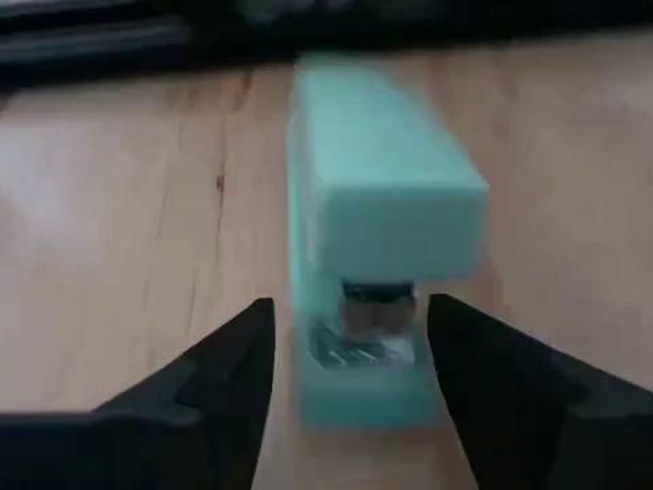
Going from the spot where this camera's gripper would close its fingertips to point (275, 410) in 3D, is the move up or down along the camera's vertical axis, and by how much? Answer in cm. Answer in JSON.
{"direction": "down", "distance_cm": 2.3}

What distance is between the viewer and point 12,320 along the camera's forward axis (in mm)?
133

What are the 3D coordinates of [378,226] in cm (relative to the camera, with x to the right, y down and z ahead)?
(0.9, -0.3, 7.8)

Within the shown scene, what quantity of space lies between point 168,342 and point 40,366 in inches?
1.47

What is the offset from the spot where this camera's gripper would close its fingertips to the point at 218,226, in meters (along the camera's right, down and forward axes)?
(-0.045, -0.025, 0.041)

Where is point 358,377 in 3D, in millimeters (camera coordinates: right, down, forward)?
(7, 30, 100)

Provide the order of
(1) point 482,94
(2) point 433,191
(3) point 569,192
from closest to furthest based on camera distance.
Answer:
(2) point 433,191, (3) point 569,192, (1) point 482,94

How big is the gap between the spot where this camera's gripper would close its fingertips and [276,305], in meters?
0.030

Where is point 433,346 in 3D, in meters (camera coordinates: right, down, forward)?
(0.024, 0.023, 0.099)

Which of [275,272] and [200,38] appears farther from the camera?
[200,38]

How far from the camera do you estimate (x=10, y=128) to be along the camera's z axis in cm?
19.5

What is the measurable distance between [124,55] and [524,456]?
0.228m

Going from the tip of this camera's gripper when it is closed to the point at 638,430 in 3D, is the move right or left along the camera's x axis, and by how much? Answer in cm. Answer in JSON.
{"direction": "right", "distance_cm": 2.5}

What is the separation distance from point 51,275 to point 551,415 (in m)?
0.148

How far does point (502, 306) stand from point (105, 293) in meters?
0.120

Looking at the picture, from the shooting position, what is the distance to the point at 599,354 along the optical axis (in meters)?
0.114

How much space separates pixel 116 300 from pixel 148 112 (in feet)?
0.323

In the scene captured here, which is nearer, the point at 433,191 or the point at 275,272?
the point at 433,191

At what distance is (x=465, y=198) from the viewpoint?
0.249 ft

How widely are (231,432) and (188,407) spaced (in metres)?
0.014

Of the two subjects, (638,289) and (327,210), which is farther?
(638,289)

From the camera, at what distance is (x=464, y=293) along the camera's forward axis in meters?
0.128

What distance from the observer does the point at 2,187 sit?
0.171 m

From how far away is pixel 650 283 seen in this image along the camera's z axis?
12.6cm

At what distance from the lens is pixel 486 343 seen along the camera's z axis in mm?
80

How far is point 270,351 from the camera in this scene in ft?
0.309

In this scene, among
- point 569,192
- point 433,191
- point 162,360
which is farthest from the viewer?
point 569,192
